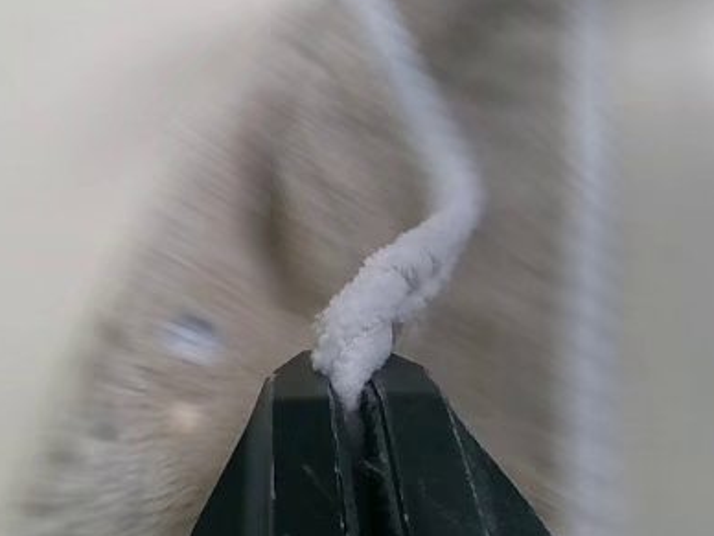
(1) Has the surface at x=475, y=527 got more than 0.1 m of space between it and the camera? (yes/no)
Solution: No.
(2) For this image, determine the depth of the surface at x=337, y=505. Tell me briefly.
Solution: It's about 0.06 m away.
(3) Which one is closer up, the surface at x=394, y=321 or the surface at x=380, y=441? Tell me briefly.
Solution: The surface at x=380, y=441 is the nearer one.
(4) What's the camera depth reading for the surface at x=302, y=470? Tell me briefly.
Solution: The camera is 0.07 m from the surface at x=302, y=470.
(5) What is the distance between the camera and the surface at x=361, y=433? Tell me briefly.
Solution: It's about 0.08 m away.
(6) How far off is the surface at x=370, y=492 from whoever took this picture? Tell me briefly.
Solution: I'd estimate 0.07 m.
